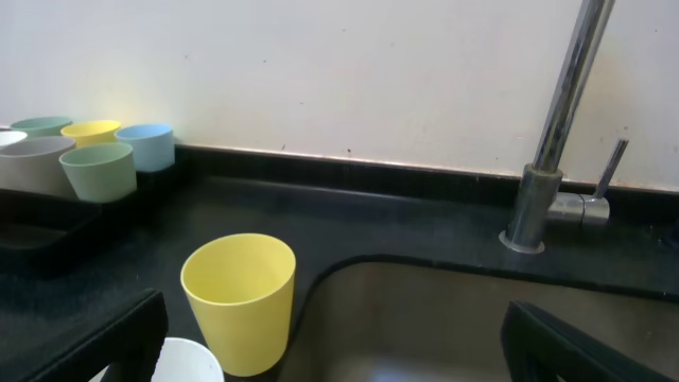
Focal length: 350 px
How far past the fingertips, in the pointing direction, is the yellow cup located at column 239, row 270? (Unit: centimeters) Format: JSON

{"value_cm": 13.4}

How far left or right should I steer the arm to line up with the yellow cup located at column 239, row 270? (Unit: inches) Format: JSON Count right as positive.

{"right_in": -3.1}

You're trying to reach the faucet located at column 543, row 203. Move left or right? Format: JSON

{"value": "right"}

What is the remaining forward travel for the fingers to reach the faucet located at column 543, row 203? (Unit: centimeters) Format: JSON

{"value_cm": 23.9}

